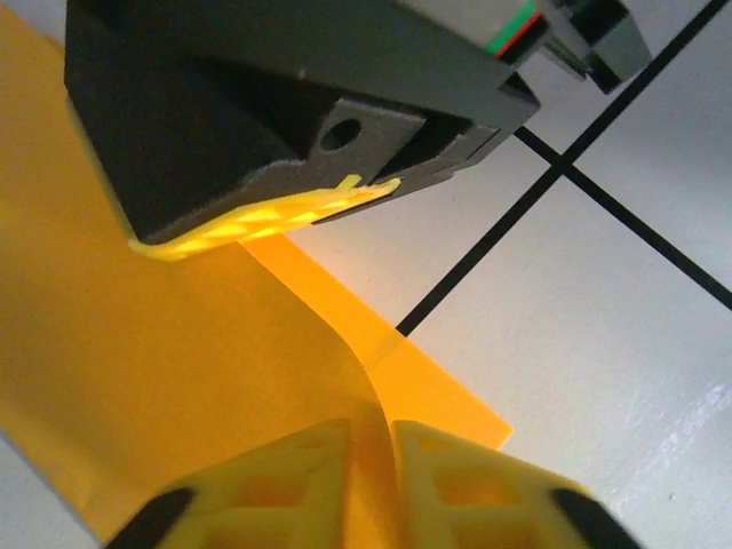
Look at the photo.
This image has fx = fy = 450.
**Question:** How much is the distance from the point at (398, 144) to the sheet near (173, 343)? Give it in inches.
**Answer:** 3.8 inches

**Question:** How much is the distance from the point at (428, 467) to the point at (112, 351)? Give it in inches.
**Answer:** 4.1 inches

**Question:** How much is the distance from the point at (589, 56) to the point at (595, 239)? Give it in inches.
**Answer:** 2.4 inches

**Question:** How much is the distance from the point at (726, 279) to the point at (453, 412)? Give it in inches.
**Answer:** 3.1 inches

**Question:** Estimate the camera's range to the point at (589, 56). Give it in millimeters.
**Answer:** 75 millimeters

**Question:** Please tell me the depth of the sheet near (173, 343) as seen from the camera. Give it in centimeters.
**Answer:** 13.0 centimeters

